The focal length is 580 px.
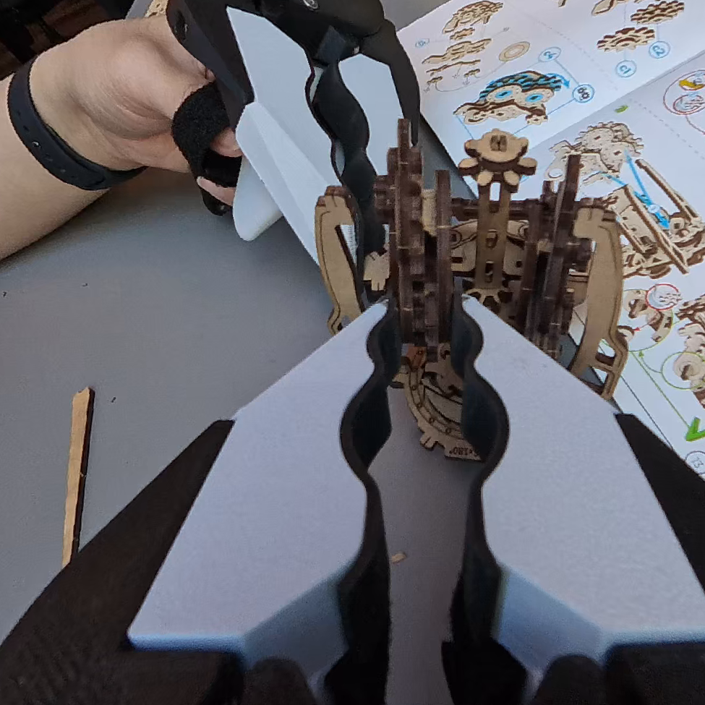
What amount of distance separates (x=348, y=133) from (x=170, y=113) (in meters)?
0.088

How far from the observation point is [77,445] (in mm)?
257

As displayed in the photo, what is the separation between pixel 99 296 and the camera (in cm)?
32.2

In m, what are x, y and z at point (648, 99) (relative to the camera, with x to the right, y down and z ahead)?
(0.115, -0.098, 0.211)

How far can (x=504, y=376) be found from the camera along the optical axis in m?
0.101

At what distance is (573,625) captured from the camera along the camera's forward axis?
0.062m

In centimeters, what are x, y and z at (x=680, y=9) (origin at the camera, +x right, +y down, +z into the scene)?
(13.6, -14.2, 22.3)

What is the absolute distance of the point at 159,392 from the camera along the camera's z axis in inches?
10.08

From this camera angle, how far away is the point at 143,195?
1.188 ft

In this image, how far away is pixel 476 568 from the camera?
0.072 m

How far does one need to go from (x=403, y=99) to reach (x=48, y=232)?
26.0 centimetres

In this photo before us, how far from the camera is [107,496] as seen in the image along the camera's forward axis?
0.775 ft

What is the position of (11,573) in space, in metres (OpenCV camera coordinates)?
(-0.123, 0.082, 0.237)

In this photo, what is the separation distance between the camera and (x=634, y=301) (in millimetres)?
170
